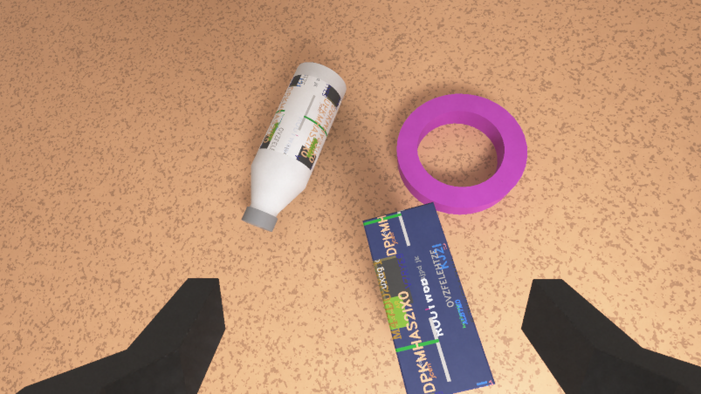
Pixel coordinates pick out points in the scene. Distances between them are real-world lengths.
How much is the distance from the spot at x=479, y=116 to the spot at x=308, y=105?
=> around 0.160 meters
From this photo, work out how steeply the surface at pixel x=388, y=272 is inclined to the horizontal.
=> around 0 deg
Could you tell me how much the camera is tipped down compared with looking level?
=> around 71 deg
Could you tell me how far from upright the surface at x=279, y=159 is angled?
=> around 75 deg
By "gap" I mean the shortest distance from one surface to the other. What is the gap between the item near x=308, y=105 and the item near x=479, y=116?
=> around 0.067 meters
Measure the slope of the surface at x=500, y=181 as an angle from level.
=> around 0 deg
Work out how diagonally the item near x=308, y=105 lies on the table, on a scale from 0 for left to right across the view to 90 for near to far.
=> around 70 deg
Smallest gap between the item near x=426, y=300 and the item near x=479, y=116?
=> around 0.035 meters
